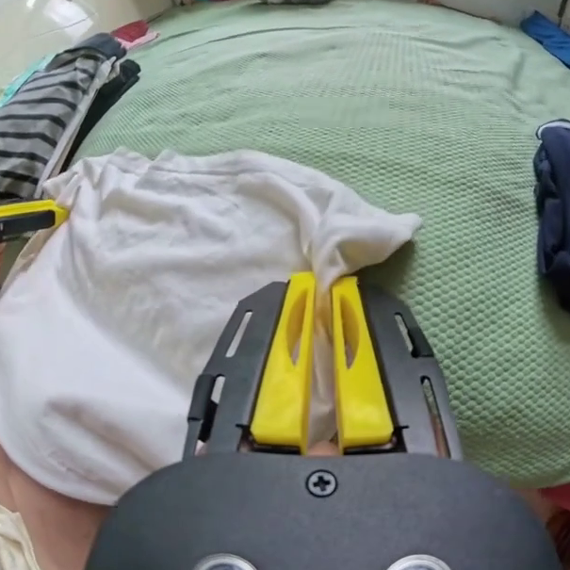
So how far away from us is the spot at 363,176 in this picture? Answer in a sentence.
The spot at 363,176 appears at a camera distance of 23.7cm.

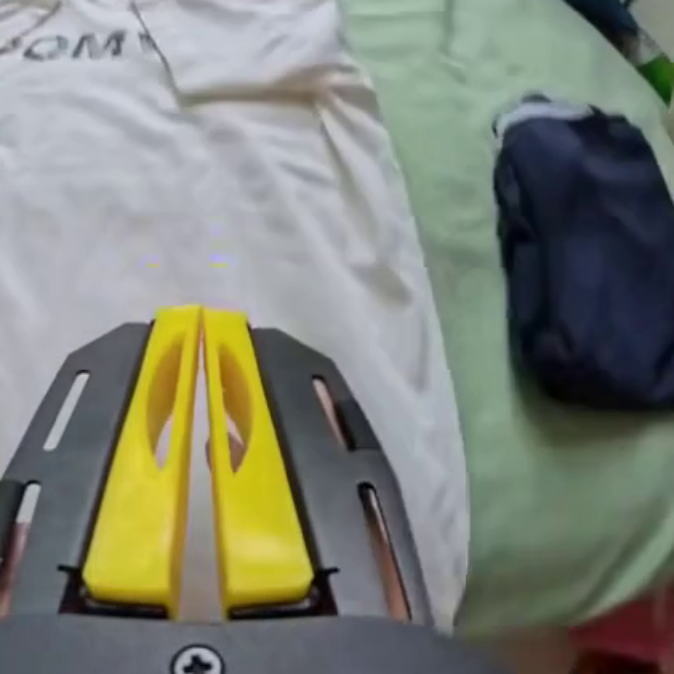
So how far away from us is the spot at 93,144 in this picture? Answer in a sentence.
The spot at 93,144 appears at a camera distance of 27.2cm.

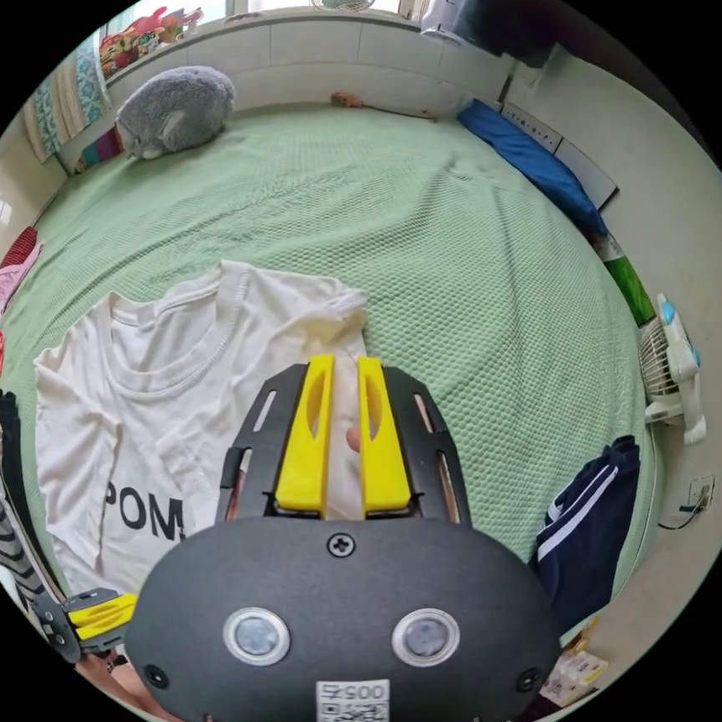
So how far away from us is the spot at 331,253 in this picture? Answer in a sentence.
The spot at 331,253 appears at a camera distance of 26.4cm.

